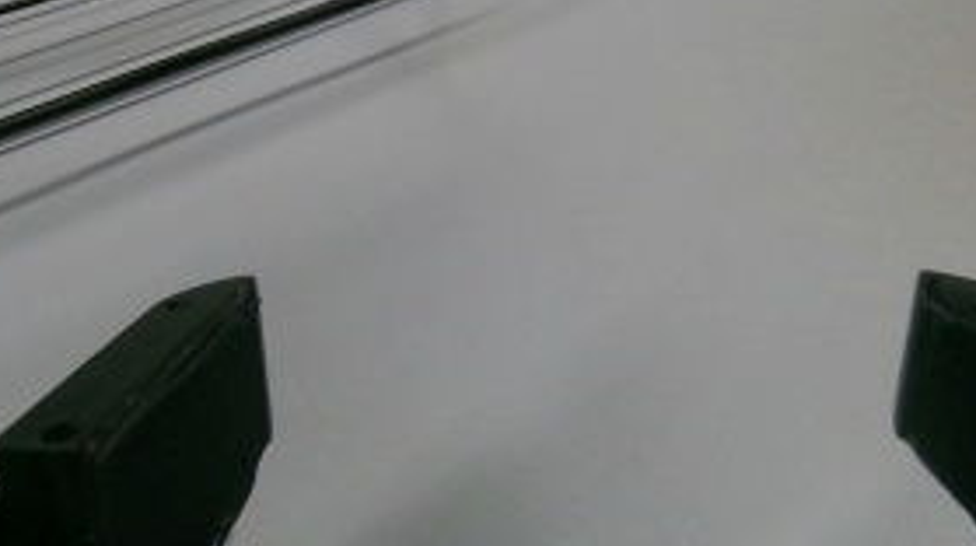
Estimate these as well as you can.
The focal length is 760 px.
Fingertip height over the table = 4.9 cm
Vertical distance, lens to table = 14.2 cm
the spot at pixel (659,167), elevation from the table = 0.0 cm
